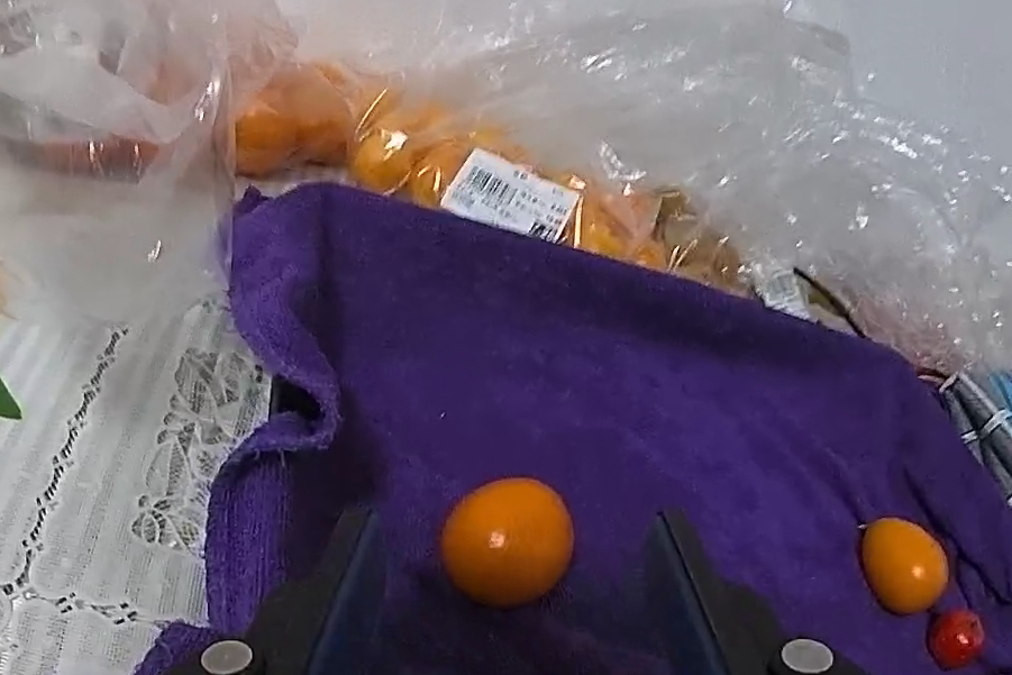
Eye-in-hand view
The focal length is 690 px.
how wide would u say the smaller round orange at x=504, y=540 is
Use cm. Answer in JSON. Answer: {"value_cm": 3.3}
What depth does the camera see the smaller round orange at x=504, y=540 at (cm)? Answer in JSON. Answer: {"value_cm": 15.9}
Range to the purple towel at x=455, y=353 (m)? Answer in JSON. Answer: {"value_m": 0.246}
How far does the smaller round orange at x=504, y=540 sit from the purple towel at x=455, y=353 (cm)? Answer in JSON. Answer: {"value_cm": 9.9}
